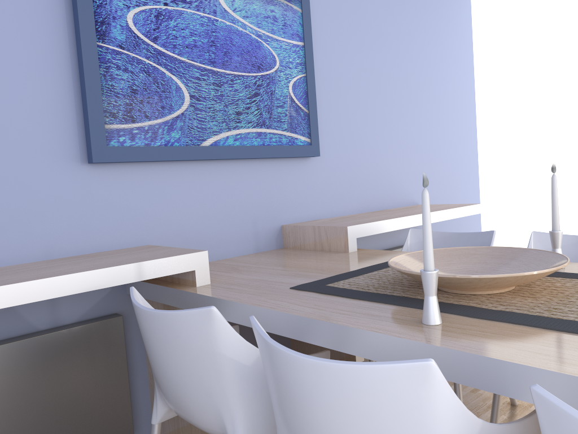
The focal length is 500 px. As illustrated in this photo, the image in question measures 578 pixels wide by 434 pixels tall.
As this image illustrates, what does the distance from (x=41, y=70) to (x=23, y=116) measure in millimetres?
190

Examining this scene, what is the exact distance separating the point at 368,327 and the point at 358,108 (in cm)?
215

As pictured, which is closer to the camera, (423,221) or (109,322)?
(423,221)

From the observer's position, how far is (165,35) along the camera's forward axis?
2.12 meters

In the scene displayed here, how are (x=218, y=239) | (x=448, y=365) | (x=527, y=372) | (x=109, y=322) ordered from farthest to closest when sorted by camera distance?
(x=218, y=239), (x=109, y=322), (x=448, y=365), (x=527, y=372)

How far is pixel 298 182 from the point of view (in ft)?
9.00

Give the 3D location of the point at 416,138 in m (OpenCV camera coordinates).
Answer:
(0.90, -0.55, 3.50)

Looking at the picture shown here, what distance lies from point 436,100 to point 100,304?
2.75 meters

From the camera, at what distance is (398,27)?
3.35 m

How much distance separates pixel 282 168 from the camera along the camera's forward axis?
2665 mm

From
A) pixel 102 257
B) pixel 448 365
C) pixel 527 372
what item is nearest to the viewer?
pixel 527 372

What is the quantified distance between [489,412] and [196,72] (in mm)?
1975

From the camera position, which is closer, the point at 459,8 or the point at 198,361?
the point at 198,361

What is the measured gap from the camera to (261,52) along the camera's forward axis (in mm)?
2477

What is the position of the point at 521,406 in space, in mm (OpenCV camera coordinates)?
(1033, 840, 2221)

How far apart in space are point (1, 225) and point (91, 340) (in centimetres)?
53

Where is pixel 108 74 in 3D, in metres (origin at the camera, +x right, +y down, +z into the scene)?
(-0.71, -0.56, 1.96)

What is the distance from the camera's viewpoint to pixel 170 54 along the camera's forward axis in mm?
2141

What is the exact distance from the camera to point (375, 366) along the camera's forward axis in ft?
2.51

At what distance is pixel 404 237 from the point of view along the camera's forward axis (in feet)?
11.2

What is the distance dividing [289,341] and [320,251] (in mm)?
592

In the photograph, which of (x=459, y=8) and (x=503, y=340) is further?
(x=459, y=8)

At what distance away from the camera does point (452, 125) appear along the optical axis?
3.83m
